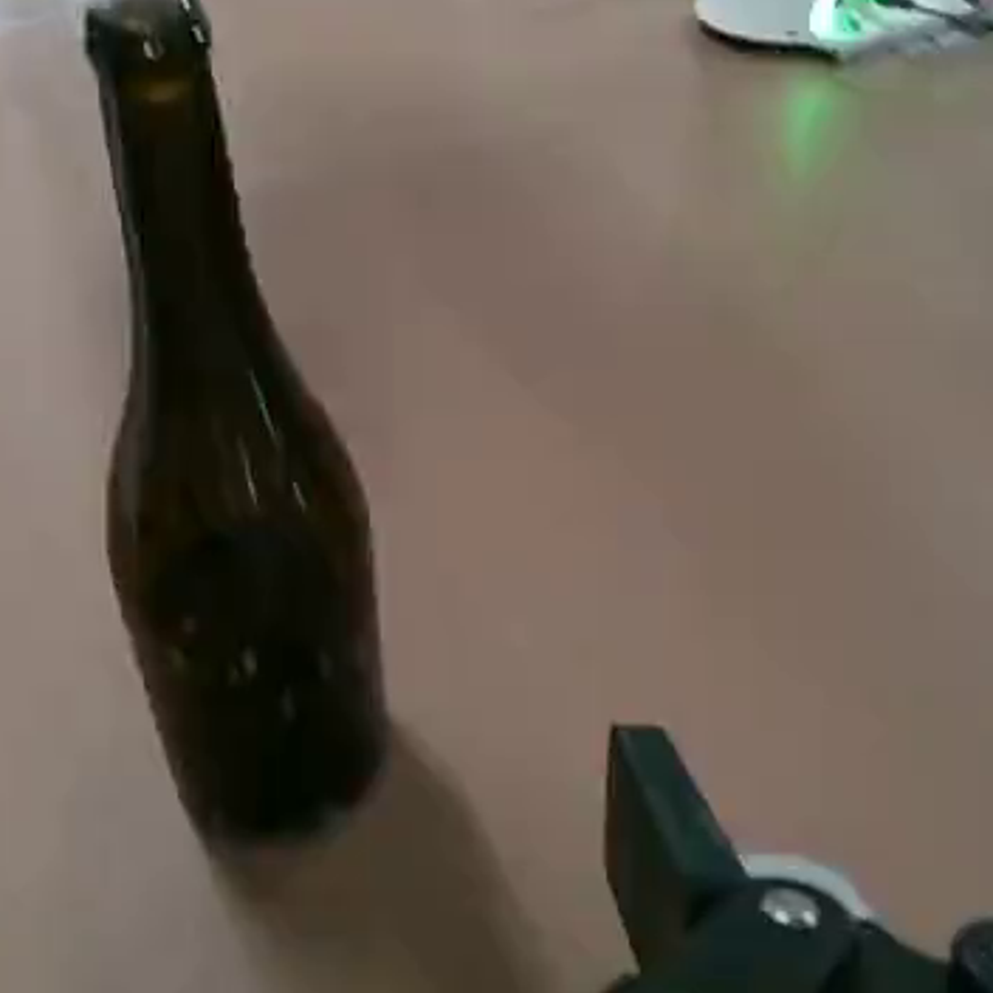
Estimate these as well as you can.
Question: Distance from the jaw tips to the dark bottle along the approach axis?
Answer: 16.4 cm

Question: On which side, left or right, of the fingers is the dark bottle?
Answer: Left

